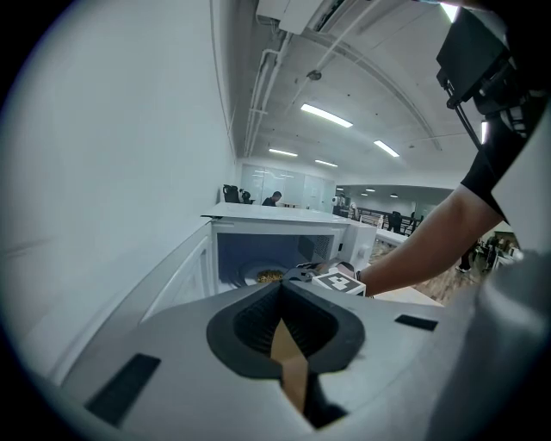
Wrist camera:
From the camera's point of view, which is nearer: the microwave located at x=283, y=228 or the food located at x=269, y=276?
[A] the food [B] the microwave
[B]
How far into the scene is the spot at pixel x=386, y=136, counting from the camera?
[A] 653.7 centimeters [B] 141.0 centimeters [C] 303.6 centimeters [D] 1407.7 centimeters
[C]
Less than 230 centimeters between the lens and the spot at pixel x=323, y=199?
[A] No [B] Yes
[A]
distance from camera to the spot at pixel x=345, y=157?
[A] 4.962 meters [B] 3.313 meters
[A]
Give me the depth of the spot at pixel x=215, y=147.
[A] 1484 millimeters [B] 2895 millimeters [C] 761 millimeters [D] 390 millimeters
[A]
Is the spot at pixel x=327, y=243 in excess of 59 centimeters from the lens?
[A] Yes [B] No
[B]
